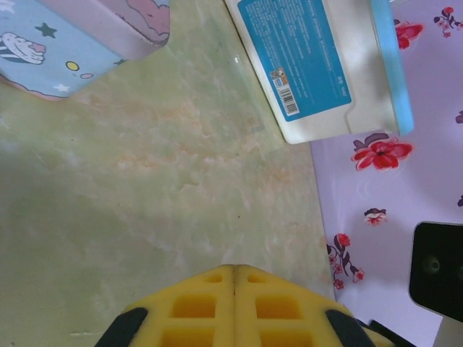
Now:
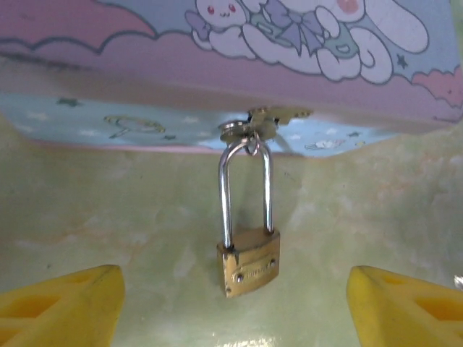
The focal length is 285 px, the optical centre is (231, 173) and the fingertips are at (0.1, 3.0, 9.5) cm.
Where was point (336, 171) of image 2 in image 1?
[65, 121]
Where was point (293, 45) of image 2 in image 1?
out of view
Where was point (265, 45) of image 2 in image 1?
out of view
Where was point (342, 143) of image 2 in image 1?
[45, 54]
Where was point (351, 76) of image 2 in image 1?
out of view
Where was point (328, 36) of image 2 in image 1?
out of view
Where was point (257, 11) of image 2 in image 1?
out of view
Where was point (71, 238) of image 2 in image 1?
out of view
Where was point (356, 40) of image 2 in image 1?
out of view
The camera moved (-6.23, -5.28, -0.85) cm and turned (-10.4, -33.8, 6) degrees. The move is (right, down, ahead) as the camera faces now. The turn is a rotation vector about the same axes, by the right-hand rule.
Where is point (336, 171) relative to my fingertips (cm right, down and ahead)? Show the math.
In image 1: (65, 121)
Lens distortion: small
Corrected for the turn = (65, 121) rotated by (10.4, 33.8, -6) degrees = (240, 83)
Shift in x = 240 - 336 = -96 px
Pixels from centre = 240 - 231 = 9 px
Depth = (focal length * move right - pixels from centre * move ahead) / shift = (285 * (-6.23) - 9 * (-0.85)) / (-96) = (-1775.55 - (-7.65)) / (-96) = -1767.9 / (-96) = 18.4 cm
Right of the camera = (x - centre x) * depth / focal length = (336 - 231) * 18.4 / 285 = 6.8 cm
Down from the camera = (y - centre y) * depth / focal length = (171 - 173) * 18.4 / 285 = -0.1 cm
From the fingertips = (right, down, depth) - fingertips = (6.8, -0.1, 18.4) - (0.1, 3.0, 9.5) = (6.7, -3.1, 8.9) cm
Between the fingers? no
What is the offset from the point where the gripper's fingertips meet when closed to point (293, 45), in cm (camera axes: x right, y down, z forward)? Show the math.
In image 1: out of view, so can't triangulate
Depth by eye ~ 8.3 cm
Right of the camera = (x - centre x) * depth / focal length = (293 - 231) * 8.3 / 285 = 1.8 cm
Down from the camera = (y - centre y) * depth / focal length = (45 - 173) * 8.3 / 285 = -3.7 cm
From the fingertips = (right, down, depth) - fingertips = (1.8, -3.7, 8.3) - (0.1, 3.0, 9.5) = (1.7, -6.7, -1.2) cm
Between the fingers? no
